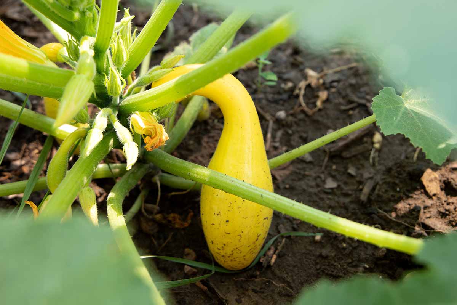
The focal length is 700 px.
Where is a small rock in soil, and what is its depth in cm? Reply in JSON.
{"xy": [432, 183], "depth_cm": 76.5}
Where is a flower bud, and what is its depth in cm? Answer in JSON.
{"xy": [73, 98], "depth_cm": 53.2}
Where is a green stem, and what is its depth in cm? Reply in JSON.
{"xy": [283, 204], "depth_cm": 57.6}
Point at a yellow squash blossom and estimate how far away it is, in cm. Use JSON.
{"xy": [148, 129], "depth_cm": 63.0}
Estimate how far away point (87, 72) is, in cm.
55.0
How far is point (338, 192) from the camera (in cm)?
80.5
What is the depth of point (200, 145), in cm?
86.4
